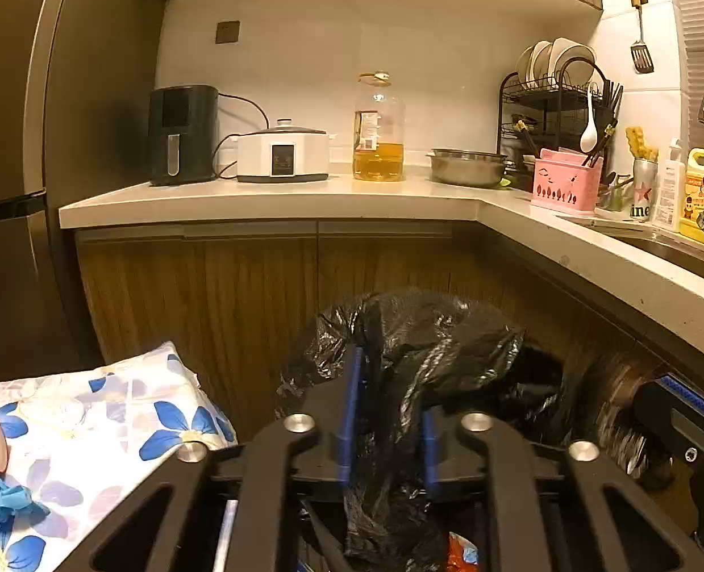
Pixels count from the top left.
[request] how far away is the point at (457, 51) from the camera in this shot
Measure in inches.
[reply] 41.6 inches
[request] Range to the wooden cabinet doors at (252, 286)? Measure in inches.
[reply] 29.0 inches
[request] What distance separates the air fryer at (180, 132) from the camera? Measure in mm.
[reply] 855 millimeters
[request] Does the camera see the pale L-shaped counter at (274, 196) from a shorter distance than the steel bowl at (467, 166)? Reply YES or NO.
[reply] YES
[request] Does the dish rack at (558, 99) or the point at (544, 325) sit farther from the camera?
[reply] the dish rack at (558, 99)
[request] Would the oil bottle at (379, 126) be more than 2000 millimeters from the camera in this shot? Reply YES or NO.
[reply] NO
